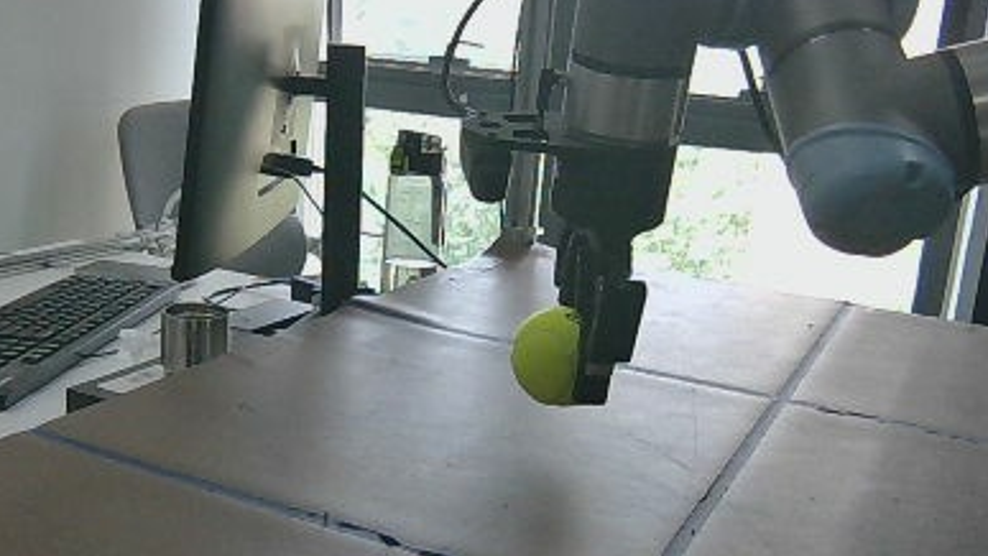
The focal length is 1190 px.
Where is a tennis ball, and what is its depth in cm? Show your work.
Position in the image: (547, 337)
Endpoints: (537, 399), (552, 309)
Size in pixels = √((552 − 537)² + (399 − 309)²) = 91 px
Physical size ≈ 5.8 cm
Depth = focal length × physical size / size in pixels = 1190 × 5.8 / 91 = 75.8 cm
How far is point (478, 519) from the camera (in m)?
0.681
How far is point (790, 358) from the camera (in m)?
1.066
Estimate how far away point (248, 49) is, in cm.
107.6
